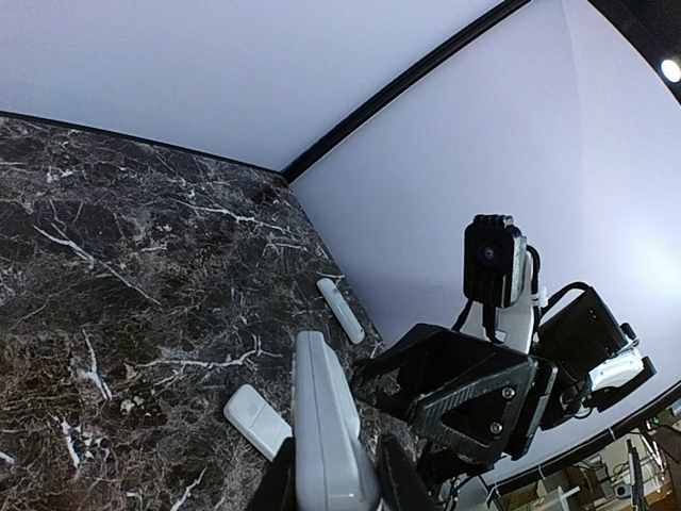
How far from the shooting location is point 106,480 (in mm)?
221

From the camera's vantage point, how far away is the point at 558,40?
2.183 feet

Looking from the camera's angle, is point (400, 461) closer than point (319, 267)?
Yes

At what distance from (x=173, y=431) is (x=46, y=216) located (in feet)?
0.858

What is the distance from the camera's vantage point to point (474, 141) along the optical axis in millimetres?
780

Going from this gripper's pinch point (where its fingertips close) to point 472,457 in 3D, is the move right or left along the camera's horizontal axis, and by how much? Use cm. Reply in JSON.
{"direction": "right", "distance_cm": 7.4}

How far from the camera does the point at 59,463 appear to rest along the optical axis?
0.197m

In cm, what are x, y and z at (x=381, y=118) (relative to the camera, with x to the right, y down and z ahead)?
(12.7, -35.1, 87.7)

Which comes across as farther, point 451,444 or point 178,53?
point 178,53

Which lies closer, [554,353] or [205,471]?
[554,353]

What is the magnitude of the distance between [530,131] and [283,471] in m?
0.866

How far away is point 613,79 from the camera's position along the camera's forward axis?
612 mm

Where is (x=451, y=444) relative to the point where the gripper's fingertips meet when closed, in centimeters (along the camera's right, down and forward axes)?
(5.8, 4.0, 6.8)

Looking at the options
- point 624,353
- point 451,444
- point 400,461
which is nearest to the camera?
point 400,461

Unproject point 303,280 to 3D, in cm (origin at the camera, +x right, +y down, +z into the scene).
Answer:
(-5.2, 4.4, 68.5)

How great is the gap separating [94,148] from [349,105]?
1.991 feet

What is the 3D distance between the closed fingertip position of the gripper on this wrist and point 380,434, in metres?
0.551

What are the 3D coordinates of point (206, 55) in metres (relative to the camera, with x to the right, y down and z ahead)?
(-0.190, -0.306, 0.477)

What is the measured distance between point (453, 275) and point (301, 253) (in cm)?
35.5

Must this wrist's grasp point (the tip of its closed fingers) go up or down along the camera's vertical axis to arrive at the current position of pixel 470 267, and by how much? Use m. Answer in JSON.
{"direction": "up", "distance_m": 0.047}

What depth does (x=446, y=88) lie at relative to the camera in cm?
80.1

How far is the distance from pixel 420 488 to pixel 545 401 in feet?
0.554

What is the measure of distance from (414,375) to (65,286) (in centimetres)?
32.4

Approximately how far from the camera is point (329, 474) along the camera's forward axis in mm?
68

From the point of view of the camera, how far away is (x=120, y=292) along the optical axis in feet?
1.137

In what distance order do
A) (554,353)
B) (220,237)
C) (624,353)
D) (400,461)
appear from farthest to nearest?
(220,237), (624,353), (554,353), (400,461)

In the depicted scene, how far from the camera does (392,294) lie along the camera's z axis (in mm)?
879
